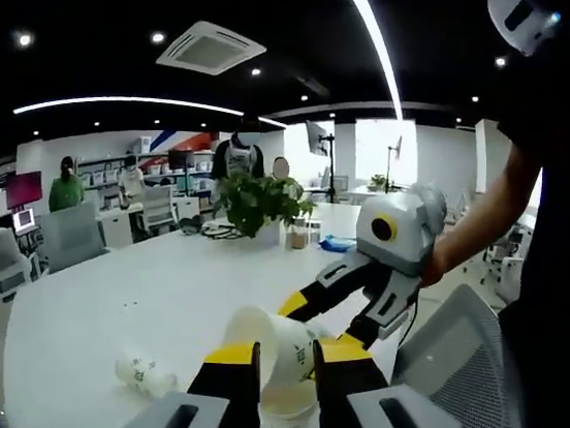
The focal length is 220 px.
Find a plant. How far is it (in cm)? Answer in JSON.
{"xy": [253, 202], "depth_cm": 77.2}
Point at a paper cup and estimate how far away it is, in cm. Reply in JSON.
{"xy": [285, 339], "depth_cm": 13.0}
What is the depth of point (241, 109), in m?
4.550
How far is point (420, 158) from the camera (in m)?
4.426
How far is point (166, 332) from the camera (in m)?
0.381
